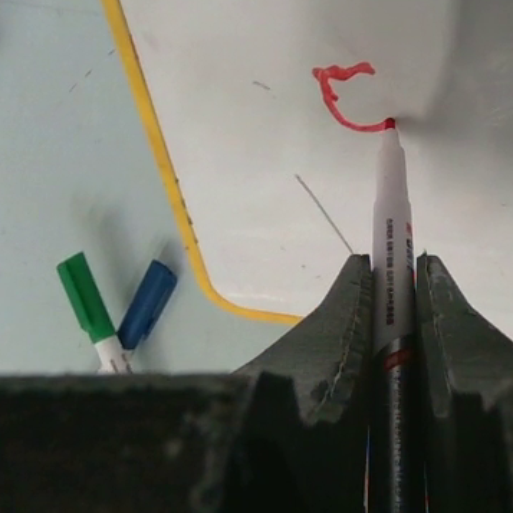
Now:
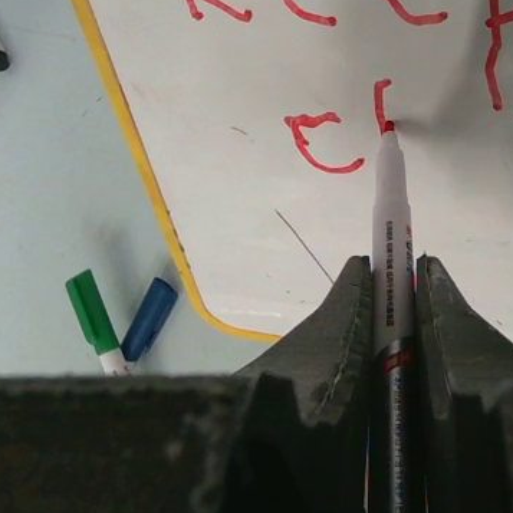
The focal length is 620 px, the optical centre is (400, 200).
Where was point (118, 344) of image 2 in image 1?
[114, 331]
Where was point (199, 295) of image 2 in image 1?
[205, 273]
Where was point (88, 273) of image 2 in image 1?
[81, 256]
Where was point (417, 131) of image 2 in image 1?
[458, 82]
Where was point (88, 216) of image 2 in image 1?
[78, 197]
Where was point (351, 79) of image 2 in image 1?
[389, 25]
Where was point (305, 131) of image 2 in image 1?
[334, 85]
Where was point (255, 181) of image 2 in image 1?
[275, 144]
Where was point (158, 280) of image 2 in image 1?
[156, 263]
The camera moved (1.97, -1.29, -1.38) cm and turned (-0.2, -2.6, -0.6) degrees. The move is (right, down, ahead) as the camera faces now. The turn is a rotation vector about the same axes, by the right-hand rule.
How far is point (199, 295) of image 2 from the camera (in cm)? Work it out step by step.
In image 1: (205, 273)
Lens distortion: small
With the camera's turn undone = (205, 273) rotated by (0.2, 2.6, 0.6) degrees = (235, 268)
Shift in x = 235 - 199 = 36 px
Pixels from centre = 235 - 400 = -165 px
Depth = (focal length * move right - pixels from centre * move ahead) / shift = (620 * 1.97 - (-165) * (-1.38)) / 36 = (1221.4 - 227.7) / 36 = 993.7 / 36 = 27.6 cm
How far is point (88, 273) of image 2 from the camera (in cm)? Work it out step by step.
In image 1: (81, 256)
Lens distortion: small
With the camera's turn undone = (81, 256) rotated by (0.2, 2.6, 0.6) degrees = (115, 249)
Shift in x = 115 - 88 = 27 px
Pixels from centre = 115 - 400 = -285 px
Depth = (focal length * move right - pixels from centre * move ahead) / shift = (620 * 1.97 - (-285) * (-1.38)) / 27 = (1221.4 - 393.3) / 27 = 828.1 / 27 = 30.7 cm
